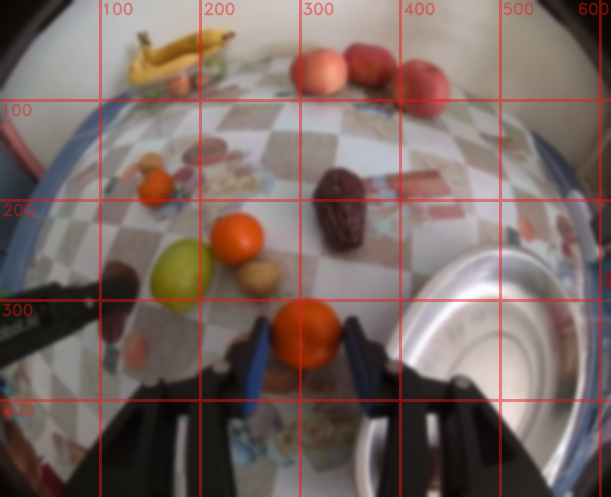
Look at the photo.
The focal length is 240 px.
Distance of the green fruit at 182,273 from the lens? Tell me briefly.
Approximately 12.6 centimeters.

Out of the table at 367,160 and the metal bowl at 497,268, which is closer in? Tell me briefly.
Closer: the metal bowl

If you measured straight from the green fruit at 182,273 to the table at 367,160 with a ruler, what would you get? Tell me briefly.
About 17.3 centimeters, straight-line.

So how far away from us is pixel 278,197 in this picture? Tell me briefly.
Close to 18.4 centimeters.

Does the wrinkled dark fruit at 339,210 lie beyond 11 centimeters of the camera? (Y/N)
Y.

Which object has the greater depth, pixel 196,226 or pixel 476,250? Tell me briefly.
Pixel 196,226 is further away.

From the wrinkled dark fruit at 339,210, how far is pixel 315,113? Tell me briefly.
Looks like 15.0 centimeters.

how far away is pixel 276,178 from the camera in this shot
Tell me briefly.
19.1 centimeters.

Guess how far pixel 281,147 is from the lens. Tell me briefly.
20.2 centimeters, roughly.

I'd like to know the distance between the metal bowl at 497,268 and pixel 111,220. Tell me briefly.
~36.4 centimeters

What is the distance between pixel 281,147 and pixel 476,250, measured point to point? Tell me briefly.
I'd say 18.6 centimeters.

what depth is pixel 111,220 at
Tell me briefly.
Maybe 19.0 centimeters.

